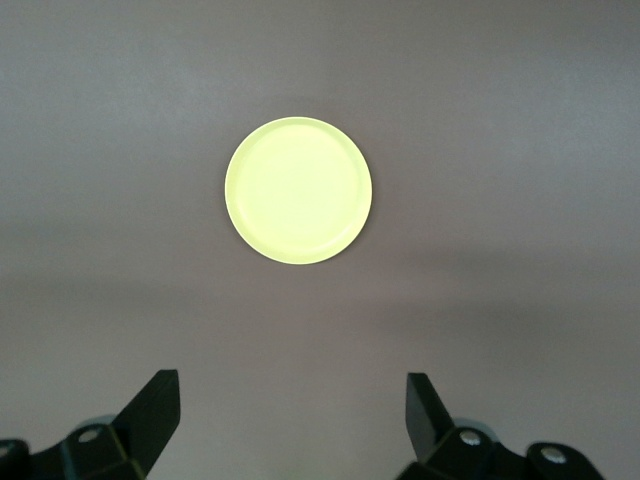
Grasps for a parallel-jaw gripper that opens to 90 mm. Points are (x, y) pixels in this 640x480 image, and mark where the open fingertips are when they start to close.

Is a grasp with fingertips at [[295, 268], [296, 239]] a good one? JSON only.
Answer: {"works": true}

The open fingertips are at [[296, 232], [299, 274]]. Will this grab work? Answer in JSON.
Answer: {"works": true}

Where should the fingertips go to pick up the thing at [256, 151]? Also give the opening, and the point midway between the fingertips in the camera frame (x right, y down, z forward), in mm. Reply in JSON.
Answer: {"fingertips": [[293, 142], [295, 113]], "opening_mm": 36, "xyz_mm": [-35, -143, 488]}

